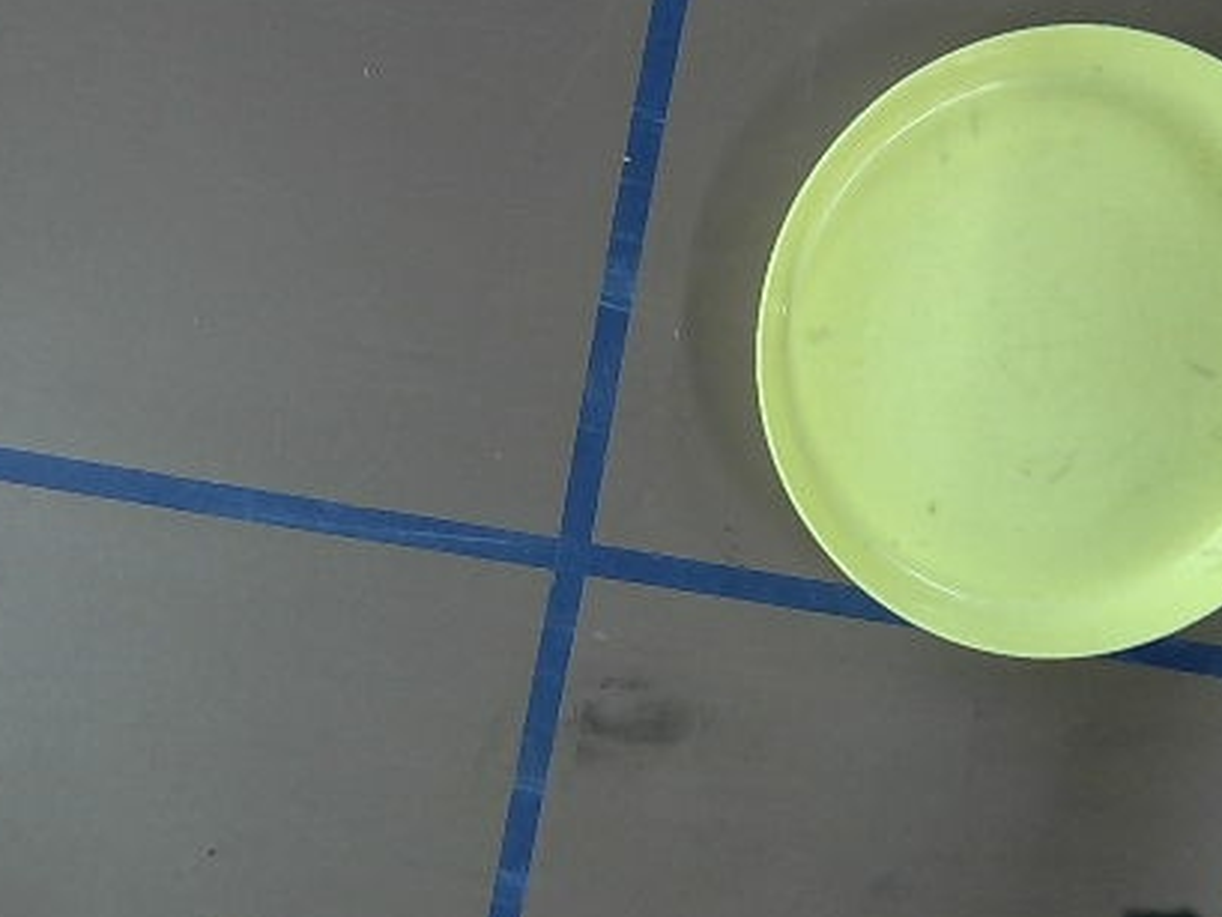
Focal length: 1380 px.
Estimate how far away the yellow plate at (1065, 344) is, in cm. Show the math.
True size ≈ 18.6 cm
Edges: (921, 628), (1208, 54)
Size in pixels = √((1208 - 921)² + (628 - 54)²) = 642 px
Distance = focal length · true size / size in pixels = 1380 · 18.6 / 642 = 40.0 cm
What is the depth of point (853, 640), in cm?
42.9
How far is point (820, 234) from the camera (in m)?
0.408
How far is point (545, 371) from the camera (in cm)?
41.3
